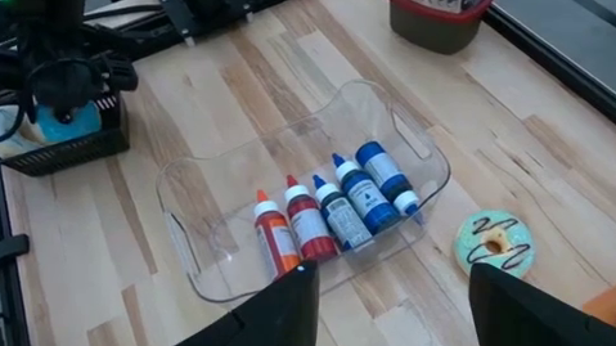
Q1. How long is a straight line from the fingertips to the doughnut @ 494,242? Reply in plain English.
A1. From the end effector fingertips to the doughnut @ 494,242 it is 35.6 centimeters.

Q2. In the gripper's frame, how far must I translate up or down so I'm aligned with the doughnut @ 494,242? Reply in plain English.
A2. The TCP, moving up or down in the gripper frame to center on the doughnut @ 494,242, needs to go 13.3 centimeters down.

